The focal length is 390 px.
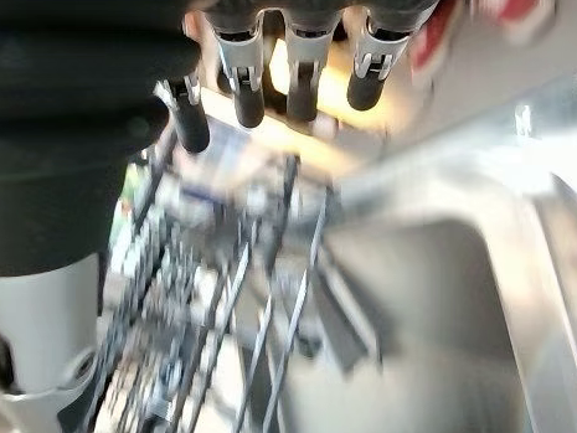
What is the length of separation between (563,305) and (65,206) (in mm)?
245

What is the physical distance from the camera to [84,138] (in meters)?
0.057

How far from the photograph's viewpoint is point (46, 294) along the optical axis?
76 millimetres

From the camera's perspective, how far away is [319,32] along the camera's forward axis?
125 millimetres

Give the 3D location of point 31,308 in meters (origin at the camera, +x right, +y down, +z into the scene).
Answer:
(-0.054, 0.019, 0.077)

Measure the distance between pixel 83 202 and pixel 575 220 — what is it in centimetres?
24.0

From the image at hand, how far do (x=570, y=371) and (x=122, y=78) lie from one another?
0.252 m

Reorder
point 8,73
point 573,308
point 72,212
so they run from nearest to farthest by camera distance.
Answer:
1. point 8,73
2. point 72,212
3. point 573,308

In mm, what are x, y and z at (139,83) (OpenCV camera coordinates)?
(-24, -21, 61)

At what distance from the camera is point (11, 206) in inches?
2.35

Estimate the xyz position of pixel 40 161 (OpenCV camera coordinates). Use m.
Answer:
(-0.036, -0.008, 0.054)

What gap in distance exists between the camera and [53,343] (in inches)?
3.37

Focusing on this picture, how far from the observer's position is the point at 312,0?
87mm

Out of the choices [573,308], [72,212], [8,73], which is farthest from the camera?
[573,308]

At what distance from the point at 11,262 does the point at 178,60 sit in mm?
48

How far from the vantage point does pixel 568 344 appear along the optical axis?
8.60 inches

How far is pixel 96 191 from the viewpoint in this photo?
0.068 metres

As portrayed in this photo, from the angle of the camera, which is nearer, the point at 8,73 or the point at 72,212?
the point at 8,73

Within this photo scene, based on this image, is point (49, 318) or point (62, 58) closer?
point (62, 58)

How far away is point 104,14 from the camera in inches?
2.07

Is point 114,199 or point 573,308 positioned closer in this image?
point 114,199
